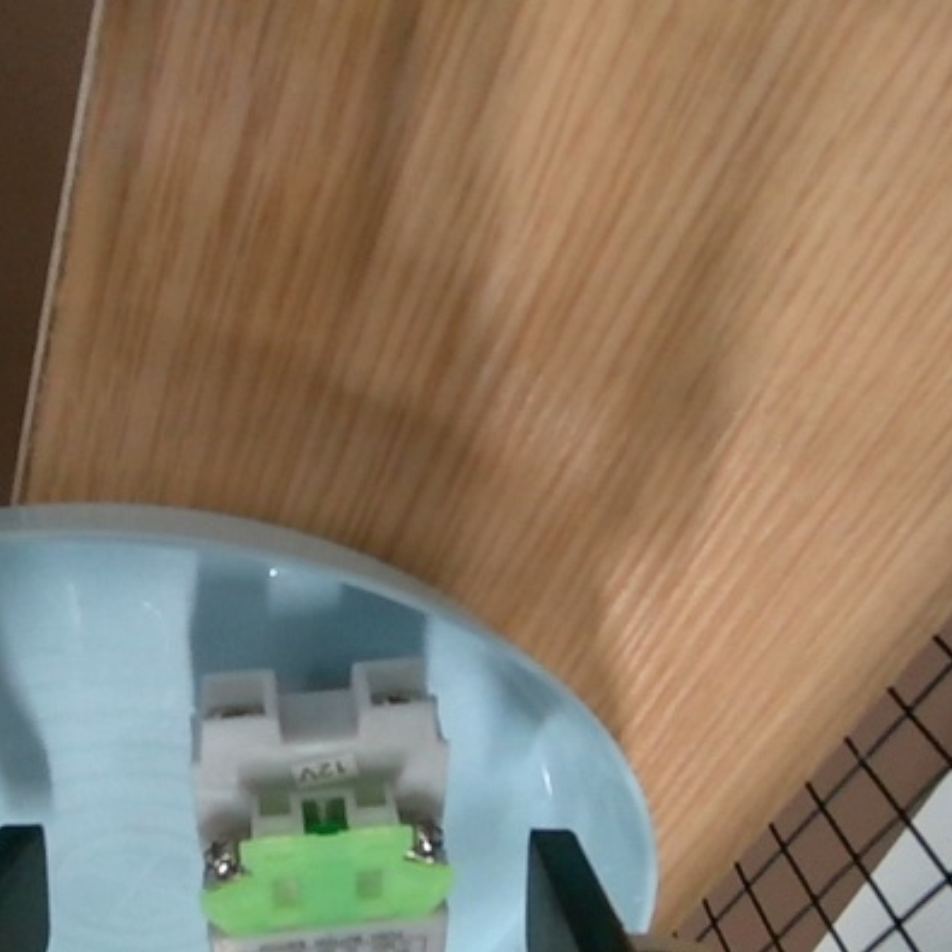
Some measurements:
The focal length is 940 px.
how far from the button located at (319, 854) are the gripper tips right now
1.5 inches
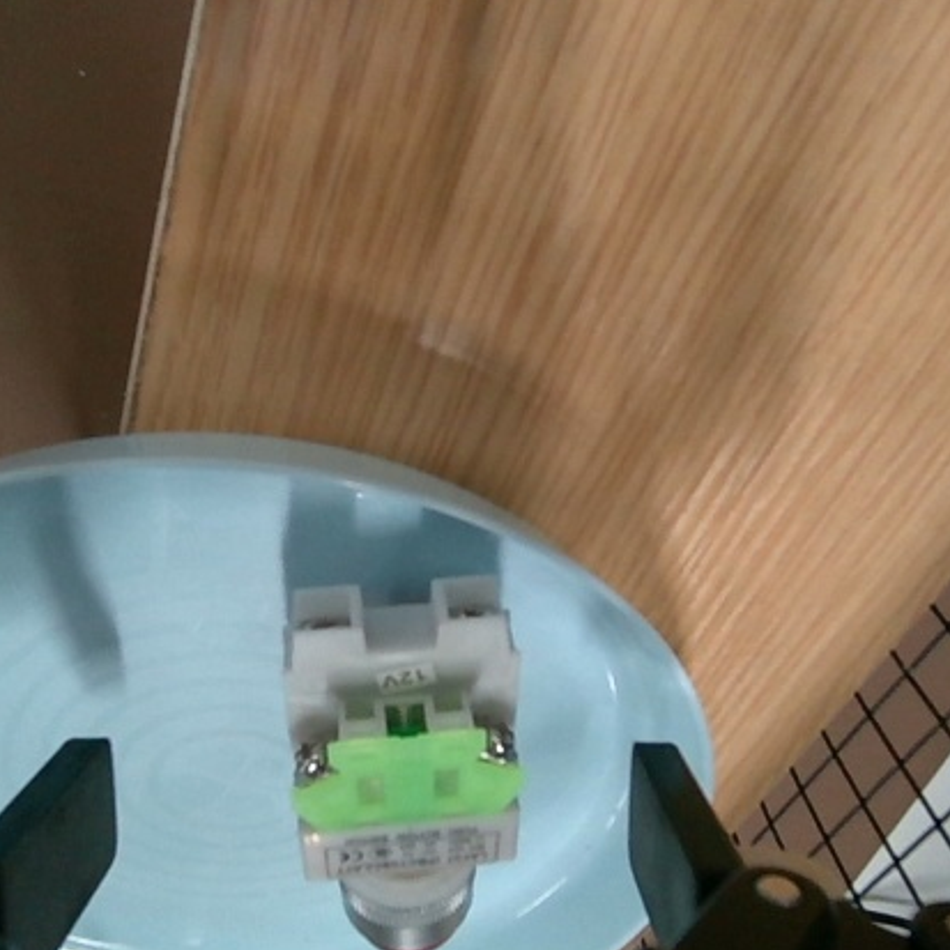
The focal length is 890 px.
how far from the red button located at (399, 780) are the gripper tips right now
1.1 inches
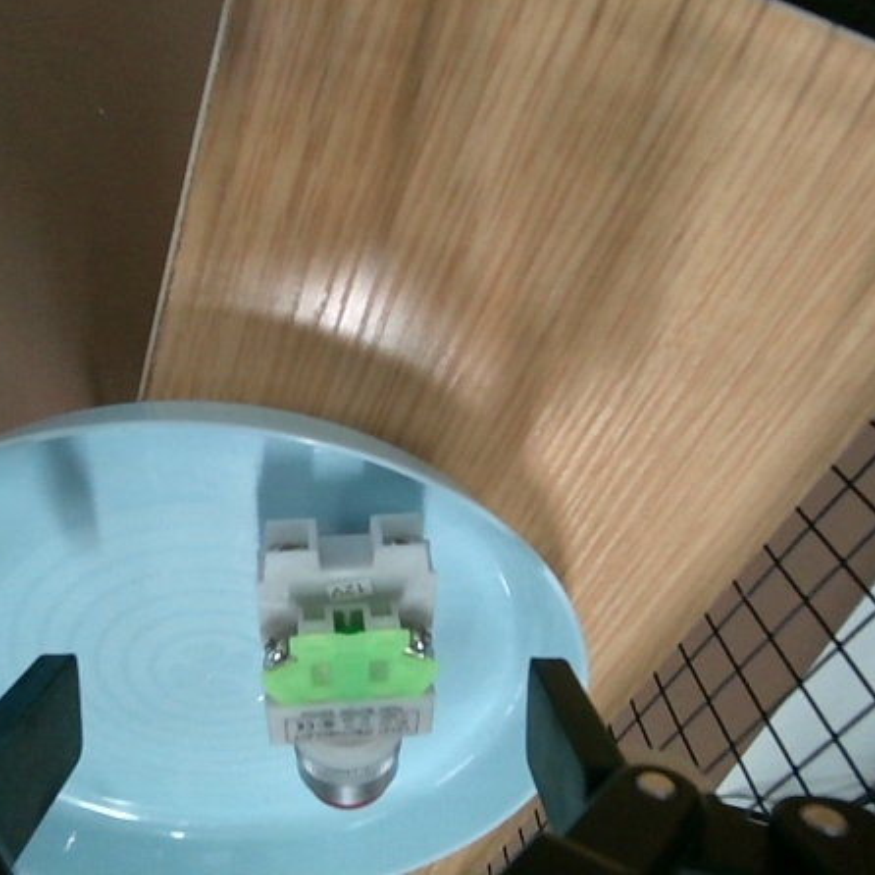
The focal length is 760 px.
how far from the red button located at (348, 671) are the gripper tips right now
0.6 inches
